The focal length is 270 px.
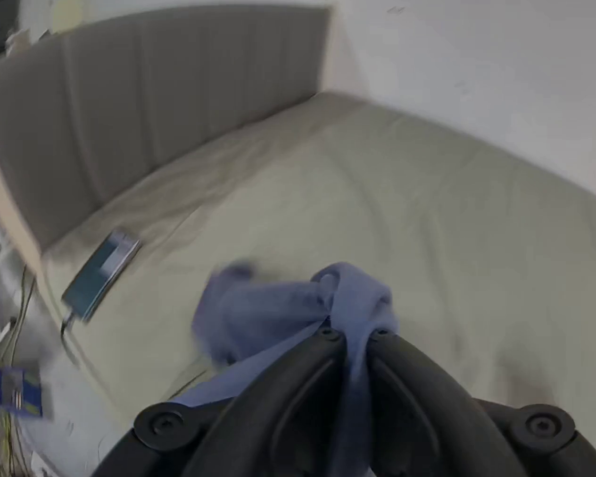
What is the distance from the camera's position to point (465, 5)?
1.799ft

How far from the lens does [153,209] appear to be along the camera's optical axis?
1.630ft

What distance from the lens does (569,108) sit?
0.533m

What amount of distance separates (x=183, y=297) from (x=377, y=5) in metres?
1.112

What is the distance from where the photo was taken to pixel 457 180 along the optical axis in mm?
606

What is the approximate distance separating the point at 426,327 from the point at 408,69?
951 millimetres

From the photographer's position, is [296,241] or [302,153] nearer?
[296,241]

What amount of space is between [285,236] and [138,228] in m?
0.283

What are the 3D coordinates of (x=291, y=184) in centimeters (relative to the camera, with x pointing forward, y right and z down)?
(56.3, -1.6, -11.4)

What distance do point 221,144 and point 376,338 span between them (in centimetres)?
70.2

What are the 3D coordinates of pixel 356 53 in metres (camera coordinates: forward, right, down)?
(0.894, 0.208, -0.749)

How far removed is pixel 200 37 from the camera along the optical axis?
1.530ft

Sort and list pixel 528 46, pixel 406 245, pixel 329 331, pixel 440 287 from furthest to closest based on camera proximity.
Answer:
pixel 528 46 → pixel 406 245 → pixel 440 287 → pixel 329 331

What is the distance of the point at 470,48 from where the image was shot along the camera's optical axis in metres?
0.643

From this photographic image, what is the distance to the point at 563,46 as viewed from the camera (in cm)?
41.6

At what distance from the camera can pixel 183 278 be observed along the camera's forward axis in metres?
0.395

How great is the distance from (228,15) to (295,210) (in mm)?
502

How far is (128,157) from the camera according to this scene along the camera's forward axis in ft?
1.595

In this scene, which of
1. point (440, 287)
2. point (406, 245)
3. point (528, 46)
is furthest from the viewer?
point (528, 46)

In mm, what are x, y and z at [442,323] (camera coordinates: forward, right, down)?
(341, 204, 131)

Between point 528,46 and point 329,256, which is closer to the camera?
point 329,256

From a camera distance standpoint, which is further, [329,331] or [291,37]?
[291,37]

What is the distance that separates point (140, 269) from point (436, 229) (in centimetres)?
53.9
